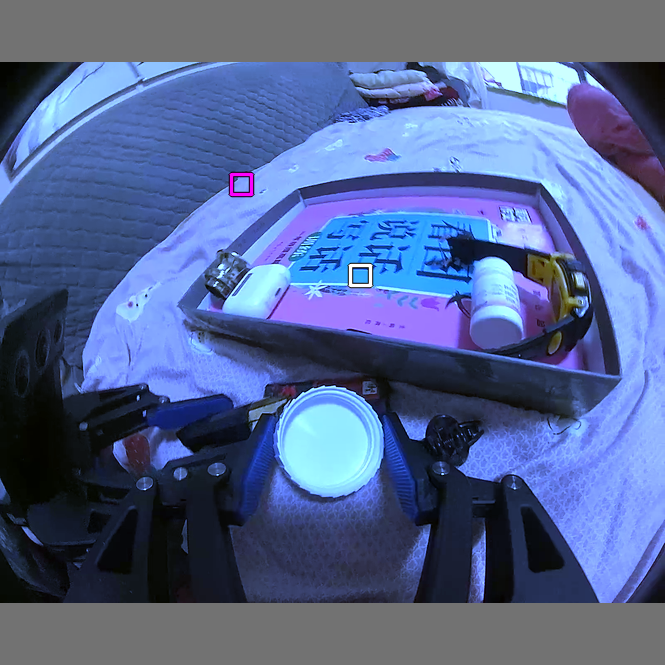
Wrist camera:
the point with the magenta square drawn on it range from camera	553 millimeters
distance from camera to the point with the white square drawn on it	175 millimeters
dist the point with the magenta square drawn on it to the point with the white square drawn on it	610 millimeters
